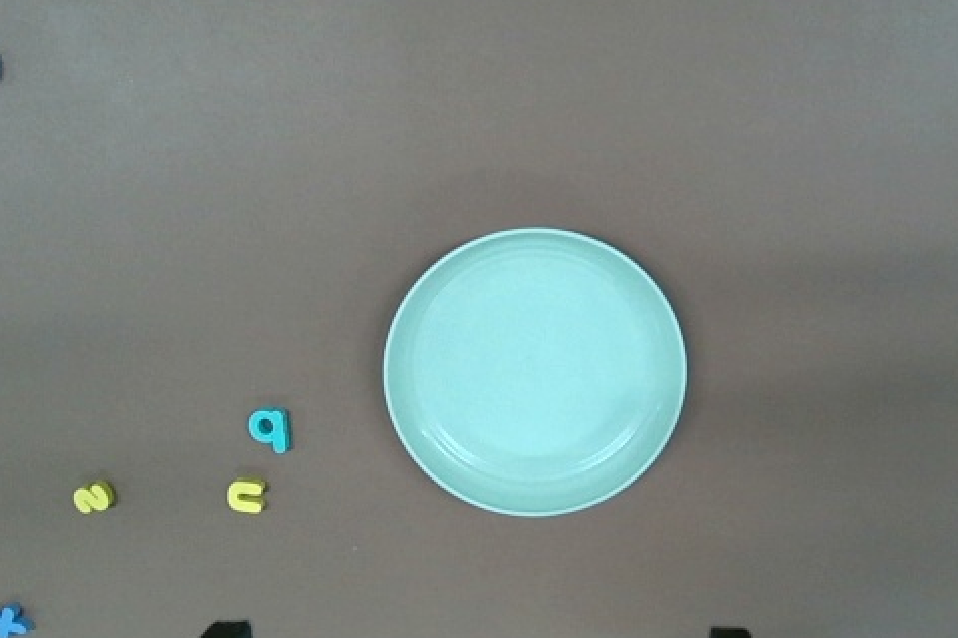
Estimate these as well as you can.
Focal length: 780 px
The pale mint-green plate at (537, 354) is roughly one hundred ninety-seven millimetres across.
